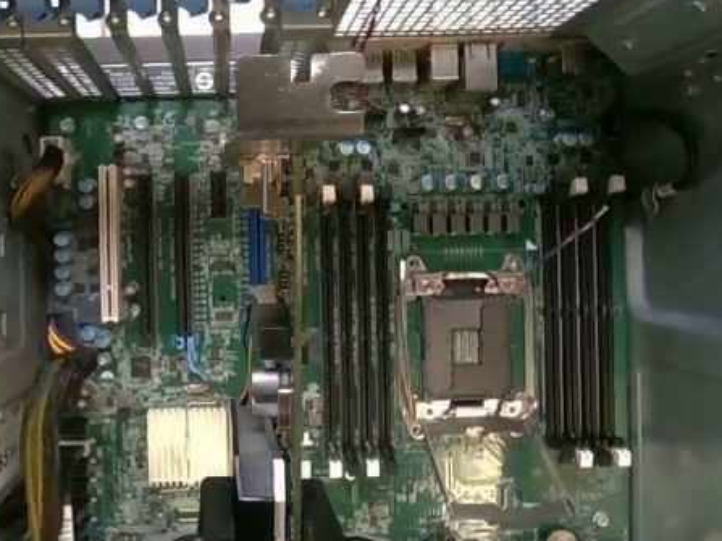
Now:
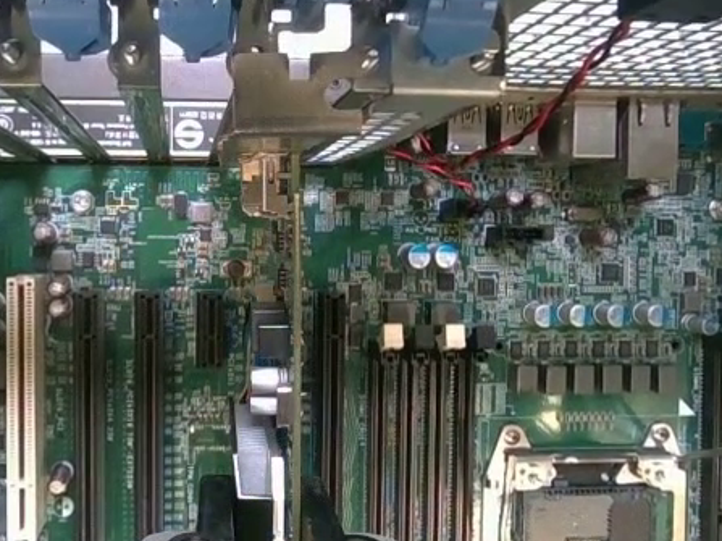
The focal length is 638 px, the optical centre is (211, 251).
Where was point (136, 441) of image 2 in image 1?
[176, 268]
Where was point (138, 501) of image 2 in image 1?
[178, 306]
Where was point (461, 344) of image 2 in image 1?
[371, 197]
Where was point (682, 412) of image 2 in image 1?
[528, 247]
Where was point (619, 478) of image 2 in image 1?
[486, 289]
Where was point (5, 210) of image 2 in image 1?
[95, 130]
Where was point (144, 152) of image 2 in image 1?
[177, 91]
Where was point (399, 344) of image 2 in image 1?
[333, 198]
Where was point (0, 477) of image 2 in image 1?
[95, 290]
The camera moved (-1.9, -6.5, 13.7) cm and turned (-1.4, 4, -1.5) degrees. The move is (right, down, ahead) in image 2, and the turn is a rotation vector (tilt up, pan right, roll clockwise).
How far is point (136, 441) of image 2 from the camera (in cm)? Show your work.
Match in image 1: (176, 268)
Lens distortion: small
Corrected for the turn = (176, 268) rotated by (1.4, -4, 1.5) degrees = (131, 251)
Shift in y = 251 − 441 = -190 px
Pixels from centre = 251 − 251 = 0 px
Depth = (focal length × move down − pixels from centre × move ahead) / shift = (638 × (-6.5) − 0 × 13.7) / (-190) = (-4147 − 0) / (-190) = -4147 / (-190) = 21.8 cm
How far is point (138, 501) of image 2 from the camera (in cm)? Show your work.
Match in image 1: (178, 306)
Lens distortion: small
Corrected for the turn = (178, 306) rotated by (1.4, -4, 1.5) degrees = (132, 289)
Shift in y = 289 − 501 = -212 px
Pixels from centre = 289 − 251 = 38 px
Depth = (focal length × move down − pixels from centre × move ahead) / shift = (638 × (-6.5) − 38 × 13.7) / (-212) = (-4147 − 520.6) / (-212) = -4667.6 / (-212) = 22.0 cm
